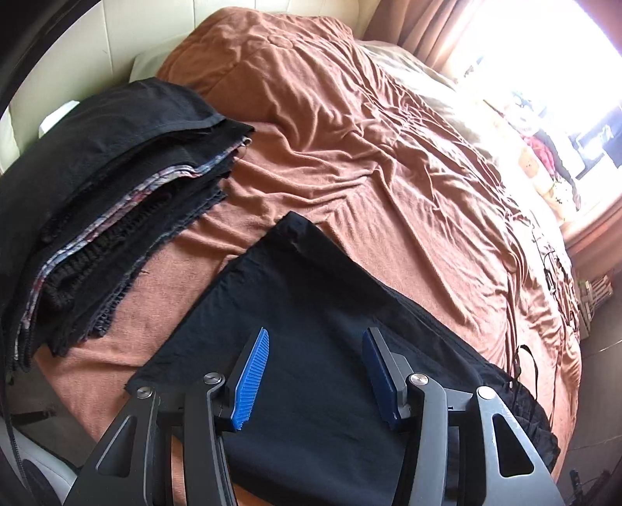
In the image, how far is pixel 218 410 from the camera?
6.3 centimetres

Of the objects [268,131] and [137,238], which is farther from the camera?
[268,131]

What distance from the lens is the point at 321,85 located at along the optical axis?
1.148 feet

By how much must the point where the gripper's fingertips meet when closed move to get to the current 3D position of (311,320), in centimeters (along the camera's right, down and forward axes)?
(0.0, 1.5, 10.0)

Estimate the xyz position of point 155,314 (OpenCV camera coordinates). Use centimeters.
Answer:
(-15.6, 4.4, 19.8)

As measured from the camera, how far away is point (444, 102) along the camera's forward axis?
0.632m

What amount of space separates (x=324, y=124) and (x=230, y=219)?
25.1 cm

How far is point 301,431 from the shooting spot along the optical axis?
0.175m

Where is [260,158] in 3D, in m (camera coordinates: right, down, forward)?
(-0.078, -0.170, 0.329)

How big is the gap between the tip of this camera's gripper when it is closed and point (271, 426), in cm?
11.2

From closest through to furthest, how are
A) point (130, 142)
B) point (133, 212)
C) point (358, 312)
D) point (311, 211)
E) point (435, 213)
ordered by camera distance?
point (130, 142), point (133, 212), point (358, 312), point (311, 211), point (435, 213)

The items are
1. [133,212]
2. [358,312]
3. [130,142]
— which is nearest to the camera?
[130,142]

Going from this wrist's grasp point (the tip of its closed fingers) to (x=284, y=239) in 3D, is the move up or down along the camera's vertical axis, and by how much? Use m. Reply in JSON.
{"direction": "up", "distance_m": 0.067}

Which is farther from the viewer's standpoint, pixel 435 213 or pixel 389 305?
pixel 435 213

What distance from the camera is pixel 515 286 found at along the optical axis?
0.410 meters

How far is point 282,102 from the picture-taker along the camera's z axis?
31.5cm

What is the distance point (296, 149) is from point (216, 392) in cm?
38.3

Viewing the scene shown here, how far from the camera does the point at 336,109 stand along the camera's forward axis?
0.376m

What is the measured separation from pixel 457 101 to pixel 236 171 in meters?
1.041

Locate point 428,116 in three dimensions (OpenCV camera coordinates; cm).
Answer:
(38.9, -51.3, 60.6)

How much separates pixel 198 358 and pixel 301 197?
0.764 ft

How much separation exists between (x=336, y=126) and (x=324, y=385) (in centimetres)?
40.6

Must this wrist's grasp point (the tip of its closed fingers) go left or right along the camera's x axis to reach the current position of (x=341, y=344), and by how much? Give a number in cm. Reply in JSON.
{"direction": "right", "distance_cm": 3.0}

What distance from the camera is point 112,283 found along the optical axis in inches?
6.34

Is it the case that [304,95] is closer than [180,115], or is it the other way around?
[180,115]

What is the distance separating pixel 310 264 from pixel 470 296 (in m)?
0.298

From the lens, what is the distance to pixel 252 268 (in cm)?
23.3
